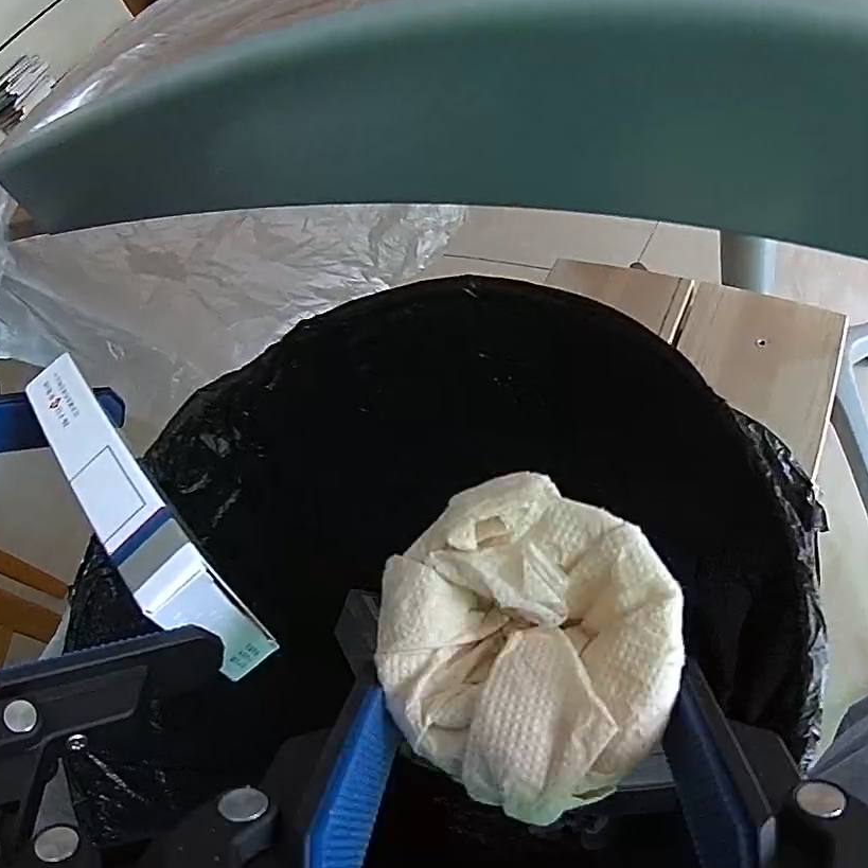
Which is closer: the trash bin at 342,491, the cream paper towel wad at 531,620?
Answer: the cream paper towel wad
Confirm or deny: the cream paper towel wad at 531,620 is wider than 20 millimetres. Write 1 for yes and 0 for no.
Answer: 1
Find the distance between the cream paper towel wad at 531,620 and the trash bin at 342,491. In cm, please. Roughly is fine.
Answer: around 18 centimetres
